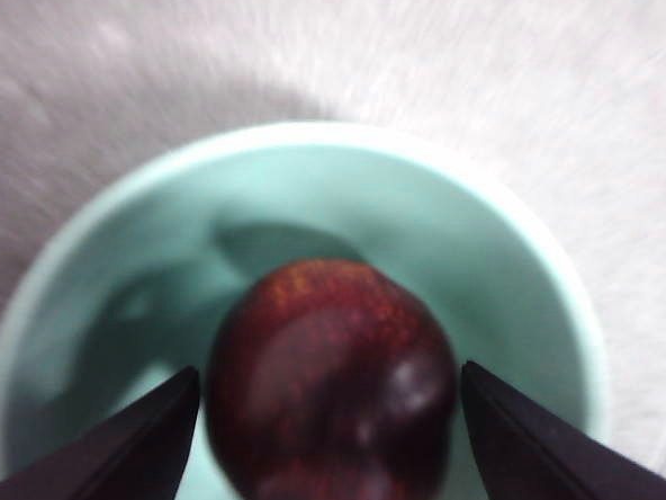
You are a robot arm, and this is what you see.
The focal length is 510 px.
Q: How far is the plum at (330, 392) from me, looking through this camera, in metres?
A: 0.096
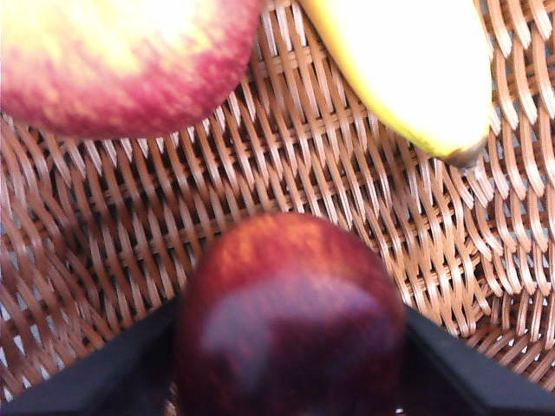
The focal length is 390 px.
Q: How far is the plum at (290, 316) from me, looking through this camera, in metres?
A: 0.078
